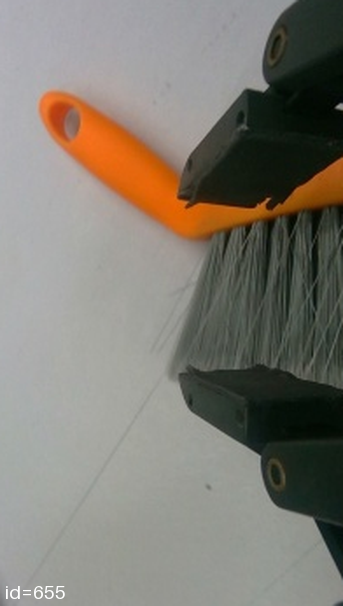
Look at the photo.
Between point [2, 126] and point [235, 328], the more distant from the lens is point [2, 126].
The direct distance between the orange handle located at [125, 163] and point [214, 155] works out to 10.5 centimeters.
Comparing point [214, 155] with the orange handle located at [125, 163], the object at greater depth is the orange handle located at [125, 163].
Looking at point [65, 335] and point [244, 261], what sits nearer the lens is point [244, 261].
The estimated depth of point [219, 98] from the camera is 15.7 centimeters.
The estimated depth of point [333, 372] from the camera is 12.4 centimeters.
